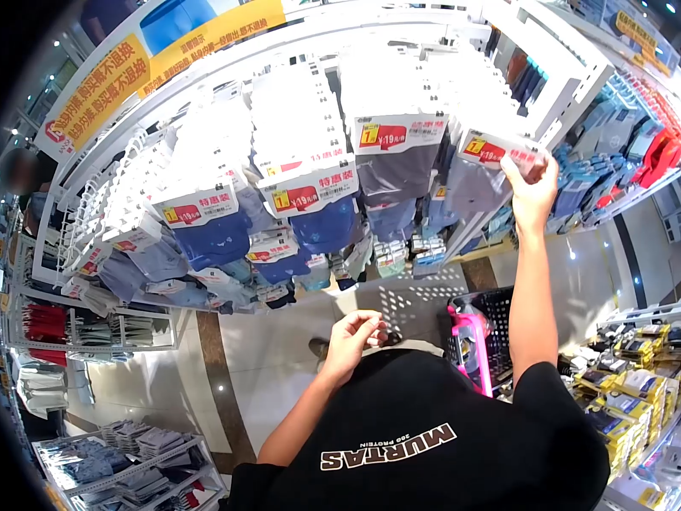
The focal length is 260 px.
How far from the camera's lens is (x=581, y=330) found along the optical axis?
1334 mm

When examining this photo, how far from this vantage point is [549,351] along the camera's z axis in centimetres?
30.3

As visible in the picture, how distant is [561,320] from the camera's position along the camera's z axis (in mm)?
1418

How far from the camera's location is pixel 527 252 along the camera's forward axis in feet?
1.042

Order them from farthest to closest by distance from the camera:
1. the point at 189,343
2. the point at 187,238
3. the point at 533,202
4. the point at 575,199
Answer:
the point at 189,343 > the point at 575,199 > the point at 187,238 > the point at 533,202

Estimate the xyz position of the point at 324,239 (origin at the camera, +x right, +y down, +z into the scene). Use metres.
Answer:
(-0.024, -0.024, 0.397)

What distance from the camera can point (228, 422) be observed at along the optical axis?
1592 millimetres

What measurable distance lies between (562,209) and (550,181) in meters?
0.500

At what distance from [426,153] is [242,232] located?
0.300 meters

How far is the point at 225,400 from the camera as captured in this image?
1646 millimetres

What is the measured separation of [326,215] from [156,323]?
237.9 centimetres

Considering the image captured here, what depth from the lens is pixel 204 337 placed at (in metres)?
1.813

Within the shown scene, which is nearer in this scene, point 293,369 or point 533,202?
point 533,202

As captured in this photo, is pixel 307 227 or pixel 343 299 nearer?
pixel 307 227

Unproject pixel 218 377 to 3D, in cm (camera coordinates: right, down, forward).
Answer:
(-97.6, 90.4, 169.5)

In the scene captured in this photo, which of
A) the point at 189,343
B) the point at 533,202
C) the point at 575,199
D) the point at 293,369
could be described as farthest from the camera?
the point at 189,343

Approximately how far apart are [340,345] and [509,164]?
385 millimetres

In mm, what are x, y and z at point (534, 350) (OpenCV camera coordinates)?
(311, 152, 315)

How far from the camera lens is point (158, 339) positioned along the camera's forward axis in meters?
1.753

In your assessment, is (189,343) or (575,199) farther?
(189,343)

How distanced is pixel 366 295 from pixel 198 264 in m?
1.274

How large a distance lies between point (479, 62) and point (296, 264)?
23.12 inches

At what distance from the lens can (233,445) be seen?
1.542m
